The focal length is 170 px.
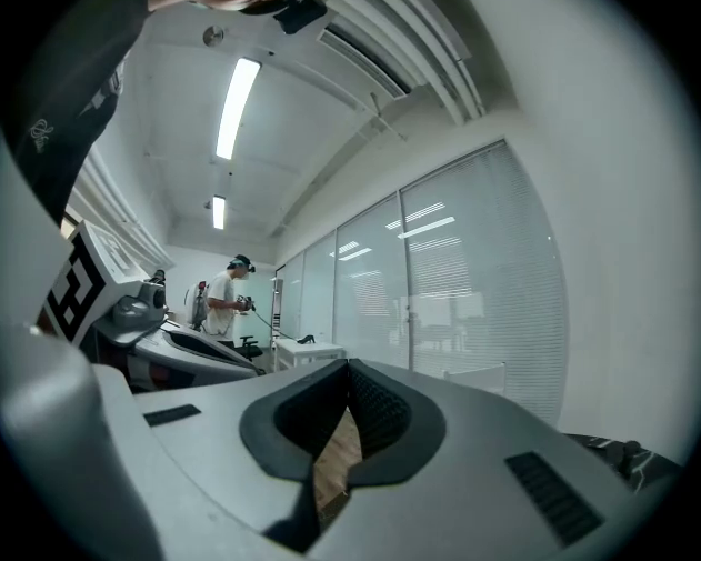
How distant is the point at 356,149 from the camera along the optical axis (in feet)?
7.230

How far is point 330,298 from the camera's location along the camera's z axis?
2.320 meters

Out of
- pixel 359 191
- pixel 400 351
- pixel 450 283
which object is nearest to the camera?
pixel 450 283

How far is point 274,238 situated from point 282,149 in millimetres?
3013

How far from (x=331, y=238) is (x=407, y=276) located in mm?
1463

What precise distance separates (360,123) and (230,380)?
2.573m

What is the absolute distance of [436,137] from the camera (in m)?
1.247

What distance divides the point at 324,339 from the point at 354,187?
2205mm

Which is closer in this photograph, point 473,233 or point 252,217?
point 473,233

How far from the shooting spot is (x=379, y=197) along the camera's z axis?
180.1cm

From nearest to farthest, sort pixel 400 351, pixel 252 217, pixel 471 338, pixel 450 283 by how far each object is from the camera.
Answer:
pixel 471 338 < pixel 450 283 < pixel 400 351 < pixel 252 217

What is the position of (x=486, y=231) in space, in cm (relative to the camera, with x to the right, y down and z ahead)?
(94.8, -33.7, 95.8)

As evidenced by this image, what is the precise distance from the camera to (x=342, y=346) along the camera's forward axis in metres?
1.997

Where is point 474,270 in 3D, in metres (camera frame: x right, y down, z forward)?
(0.860, -0.065, 1.004)

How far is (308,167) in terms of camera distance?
2455mm

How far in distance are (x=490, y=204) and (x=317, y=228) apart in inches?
100.69

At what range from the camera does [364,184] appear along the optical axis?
2.025 meters

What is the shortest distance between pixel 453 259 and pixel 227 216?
4598 millimetres

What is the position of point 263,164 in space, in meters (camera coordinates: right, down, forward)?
(-1.434, -1.901, 2.250)

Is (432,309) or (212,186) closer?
(432,309)

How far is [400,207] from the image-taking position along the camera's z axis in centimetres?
156.9

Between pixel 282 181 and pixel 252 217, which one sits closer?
pixel 282 181

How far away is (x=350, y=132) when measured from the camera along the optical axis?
1798 mm
